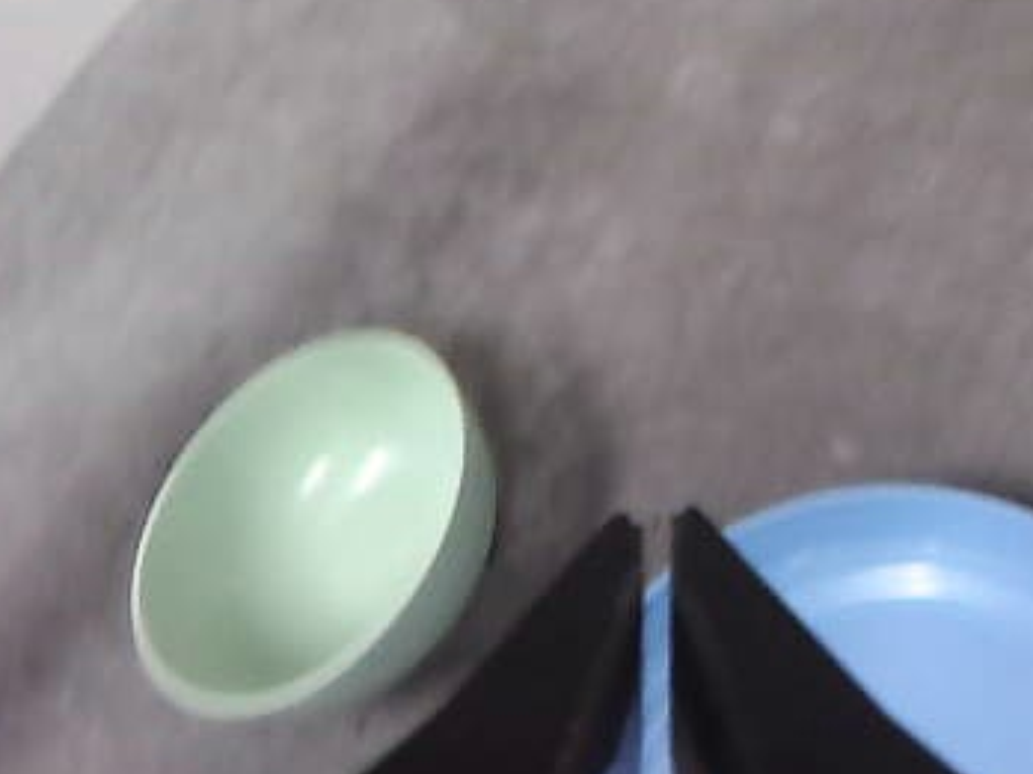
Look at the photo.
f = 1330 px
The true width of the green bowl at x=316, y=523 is 135 mm.
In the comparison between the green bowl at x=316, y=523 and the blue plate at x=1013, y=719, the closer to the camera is the blue plate.
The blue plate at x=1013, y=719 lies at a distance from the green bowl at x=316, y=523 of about 272 mm.
